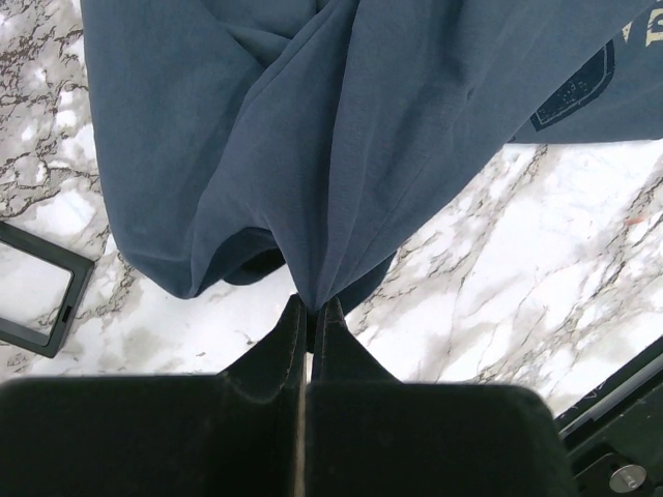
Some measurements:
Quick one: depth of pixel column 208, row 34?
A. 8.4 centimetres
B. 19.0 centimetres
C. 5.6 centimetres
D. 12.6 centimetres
B
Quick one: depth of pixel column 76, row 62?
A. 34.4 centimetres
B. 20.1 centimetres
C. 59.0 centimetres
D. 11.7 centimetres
B
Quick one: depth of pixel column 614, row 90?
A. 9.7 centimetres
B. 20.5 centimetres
B
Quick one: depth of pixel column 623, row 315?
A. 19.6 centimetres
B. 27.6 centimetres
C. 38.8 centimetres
B
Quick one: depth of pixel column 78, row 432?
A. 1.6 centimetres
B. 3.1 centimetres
B
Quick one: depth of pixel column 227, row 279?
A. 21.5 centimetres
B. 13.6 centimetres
A
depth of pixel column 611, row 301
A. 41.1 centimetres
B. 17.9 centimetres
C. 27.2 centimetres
C
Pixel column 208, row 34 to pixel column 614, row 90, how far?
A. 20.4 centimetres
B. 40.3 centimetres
A
